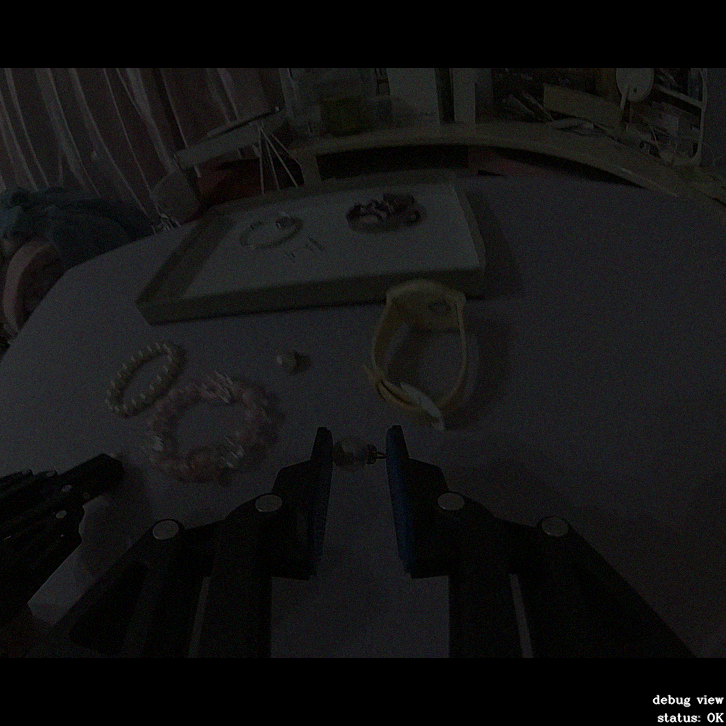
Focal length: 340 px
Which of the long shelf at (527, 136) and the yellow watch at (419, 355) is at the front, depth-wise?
The yellow watch
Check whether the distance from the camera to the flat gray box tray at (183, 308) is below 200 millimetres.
Nope
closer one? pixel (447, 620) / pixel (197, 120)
Pixel (447, 620)
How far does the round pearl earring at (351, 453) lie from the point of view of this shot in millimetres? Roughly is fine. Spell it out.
One hundred twenty-one millimetres
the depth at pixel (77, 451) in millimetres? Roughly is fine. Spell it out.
One hundred ninety-seven millimetres
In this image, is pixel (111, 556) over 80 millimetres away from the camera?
Yep
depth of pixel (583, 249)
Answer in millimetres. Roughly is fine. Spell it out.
Two hundred forty-four millimetres
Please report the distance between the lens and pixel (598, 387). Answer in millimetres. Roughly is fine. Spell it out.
One hundred sixty-four millimetres
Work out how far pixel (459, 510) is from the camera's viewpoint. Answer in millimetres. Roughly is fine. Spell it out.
Seventy-six millimetres
